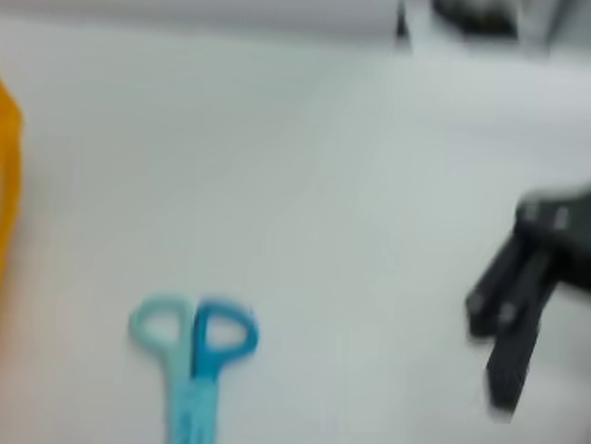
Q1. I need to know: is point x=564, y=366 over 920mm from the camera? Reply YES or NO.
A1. NO

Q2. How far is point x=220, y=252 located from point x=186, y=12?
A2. Around 314mm

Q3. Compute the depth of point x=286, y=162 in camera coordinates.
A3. Around 573mm

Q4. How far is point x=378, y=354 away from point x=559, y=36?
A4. Around 1819mm

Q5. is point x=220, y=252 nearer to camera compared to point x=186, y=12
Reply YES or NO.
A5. YES

